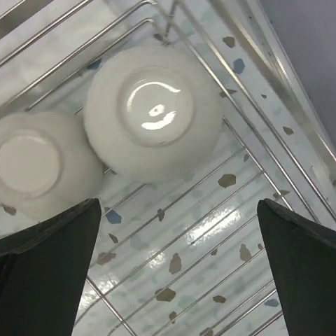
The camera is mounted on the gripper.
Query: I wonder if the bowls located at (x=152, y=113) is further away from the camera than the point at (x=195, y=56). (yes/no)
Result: No
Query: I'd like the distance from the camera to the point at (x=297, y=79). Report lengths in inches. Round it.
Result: About 12 inches
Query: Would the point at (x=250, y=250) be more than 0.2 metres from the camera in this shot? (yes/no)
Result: Yes
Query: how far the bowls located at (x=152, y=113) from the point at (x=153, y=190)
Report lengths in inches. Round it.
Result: About 4 inches
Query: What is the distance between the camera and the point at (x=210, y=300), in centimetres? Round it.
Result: About 29 centimetres
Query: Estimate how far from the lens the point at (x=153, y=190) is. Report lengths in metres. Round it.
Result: About 0.28 metres
